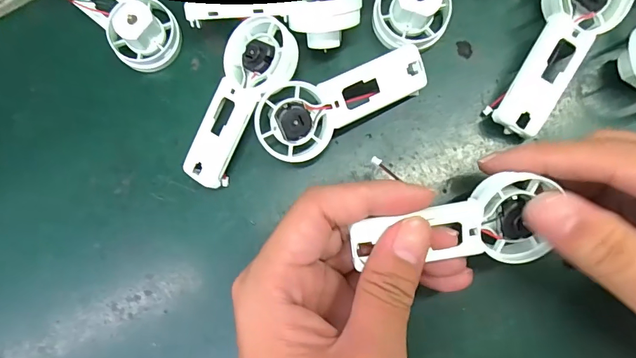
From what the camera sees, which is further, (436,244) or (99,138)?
(99,138)

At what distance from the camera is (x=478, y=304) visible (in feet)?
0.724

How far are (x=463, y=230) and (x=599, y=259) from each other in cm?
4.8

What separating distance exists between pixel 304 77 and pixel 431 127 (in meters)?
0.076

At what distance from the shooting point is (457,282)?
19.5cm

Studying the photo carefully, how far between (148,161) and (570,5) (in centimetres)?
23.5

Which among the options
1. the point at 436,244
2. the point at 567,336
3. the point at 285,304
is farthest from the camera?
the point at 567,336

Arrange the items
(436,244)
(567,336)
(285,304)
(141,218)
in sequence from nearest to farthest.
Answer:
(285,304)
(436,244)
(567,336)
(141,218)

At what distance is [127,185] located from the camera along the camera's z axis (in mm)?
240

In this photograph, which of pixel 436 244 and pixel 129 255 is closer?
pixel 436 244

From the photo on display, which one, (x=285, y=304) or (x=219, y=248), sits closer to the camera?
(x=285, y=304)

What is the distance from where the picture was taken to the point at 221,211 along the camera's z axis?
0.237 metres

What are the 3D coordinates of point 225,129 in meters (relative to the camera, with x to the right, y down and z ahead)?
(-0.049, -0.026, 0.218)

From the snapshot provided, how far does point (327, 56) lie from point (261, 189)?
3.33 inches

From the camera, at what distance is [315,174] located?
0.235 meters

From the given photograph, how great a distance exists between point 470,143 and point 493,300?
3.28 inches

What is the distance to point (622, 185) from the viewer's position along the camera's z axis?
0.169 metres

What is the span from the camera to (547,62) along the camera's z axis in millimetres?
212

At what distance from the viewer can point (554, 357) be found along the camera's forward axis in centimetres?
21.6

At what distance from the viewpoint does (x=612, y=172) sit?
0.169 m

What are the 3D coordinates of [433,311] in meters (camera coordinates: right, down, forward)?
(0.060, 0.070, 0.221)

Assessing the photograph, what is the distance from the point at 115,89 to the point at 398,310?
205 millimetres

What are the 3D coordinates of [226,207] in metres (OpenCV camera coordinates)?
(-0.053, 0.017, 0.237)
